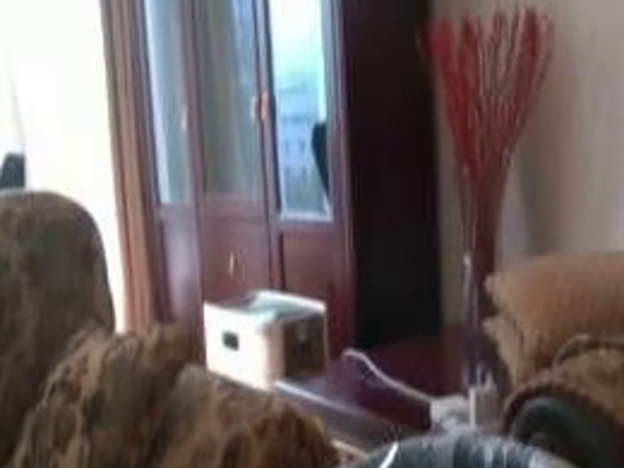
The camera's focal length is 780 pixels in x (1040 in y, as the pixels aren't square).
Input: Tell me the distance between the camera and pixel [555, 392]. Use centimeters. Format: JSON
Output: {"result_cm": 137}
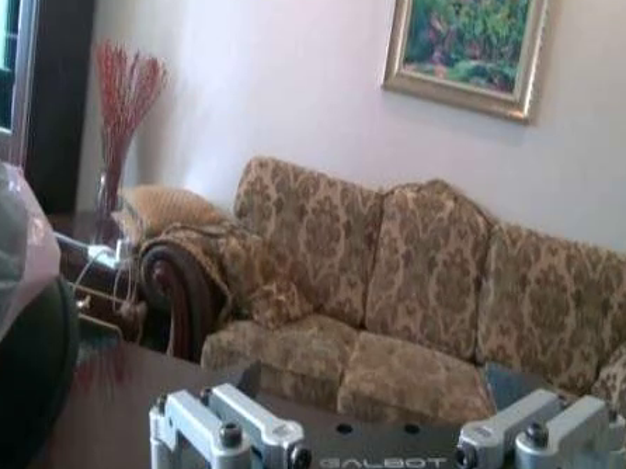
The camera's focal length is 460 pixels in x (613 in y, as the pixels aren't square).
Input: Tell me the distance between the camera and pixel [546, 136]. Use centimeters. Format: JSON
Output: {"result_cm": 232}
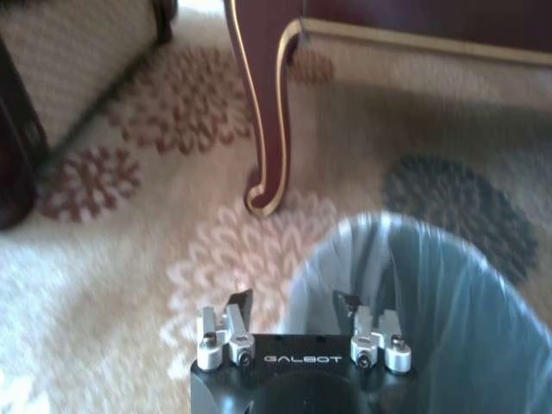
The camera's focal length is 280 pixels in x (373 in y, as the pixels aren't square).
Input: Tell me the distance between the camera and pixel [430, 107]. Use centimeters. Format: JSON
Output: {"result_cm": 107}
